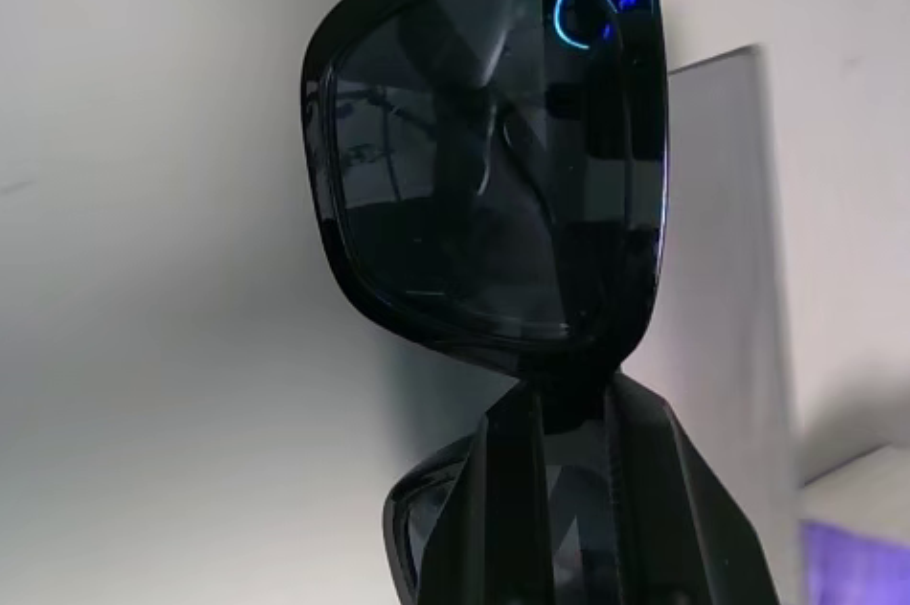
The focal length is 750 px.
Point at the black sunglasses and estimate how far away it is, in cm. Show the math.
Location: (489, 154)
Edges: (307, 166), (667, 134)
Span in the image = √((667 - 307)² + (166 - 134)²) = 361 px
Actual span ≈ 6.0 cm
Distance = focal length · actual span / span in the image = 750 · 6.0 / 361 = 12.5 cm
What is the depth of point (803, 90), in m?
0.268
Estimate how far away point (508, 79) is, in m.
0.116
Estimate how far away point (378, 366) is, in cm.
18.7
